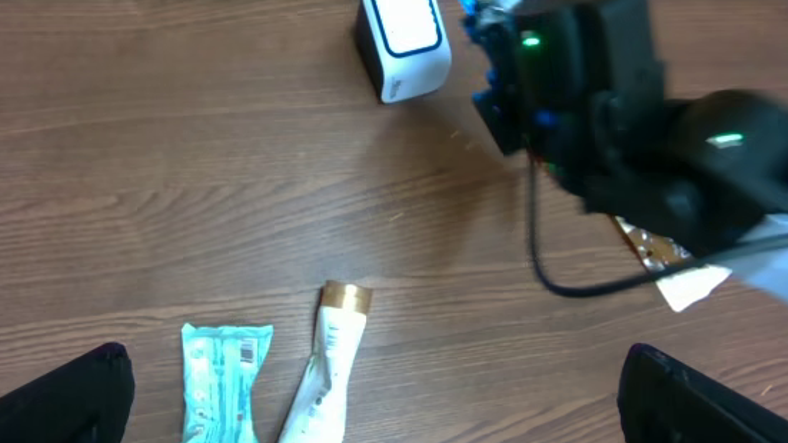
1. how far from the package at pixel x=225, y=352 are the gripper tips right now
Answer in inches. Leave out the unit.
15.1
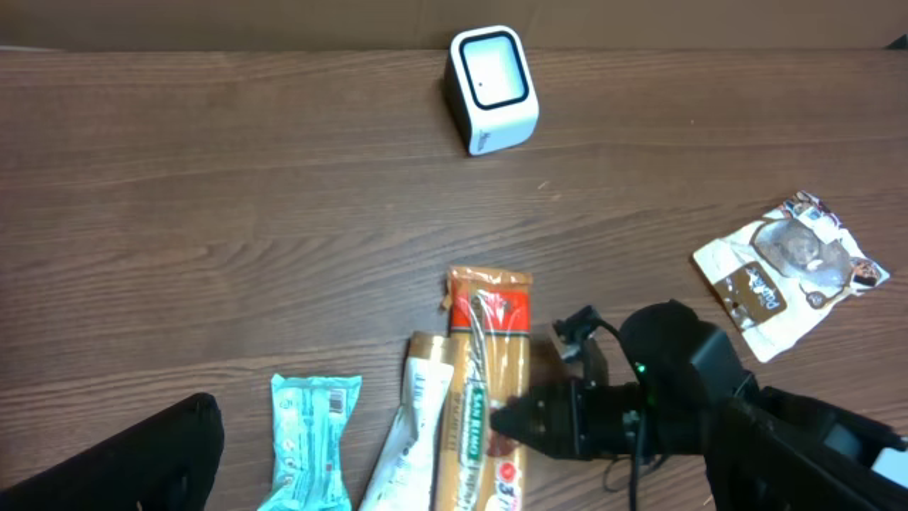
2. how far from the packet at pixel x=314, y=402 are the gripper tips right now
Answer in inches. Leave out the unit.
15.1
